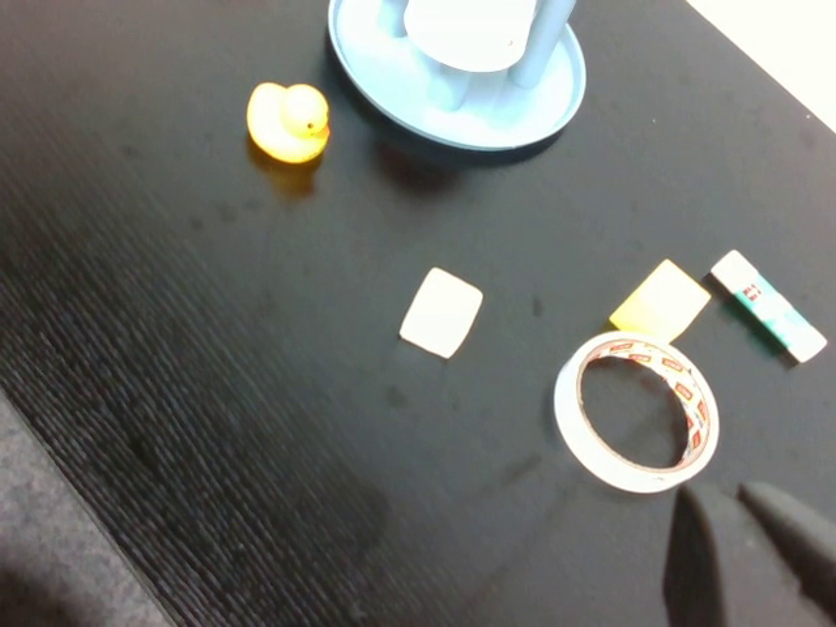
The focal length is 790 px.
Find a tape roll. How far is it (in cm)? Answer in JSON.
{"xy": [643, 349], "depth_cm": 49.7}
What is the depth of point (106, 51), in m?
0.511
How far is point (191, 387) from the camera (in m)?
0.420
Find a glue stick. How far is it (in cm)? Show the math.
Pixel: (733, 271)
Edges: (721, 259), (815, 353)
Size in pixels = sqrt((815 - 721)^2 + (353 - 259)^2) = 133 px
True size: about 8.8 cm
Distance from the camera = focal length * true size / size in pixels = 790 * 8.8 / 133 = 52.3 cm
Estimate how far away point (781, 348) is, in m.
0.544
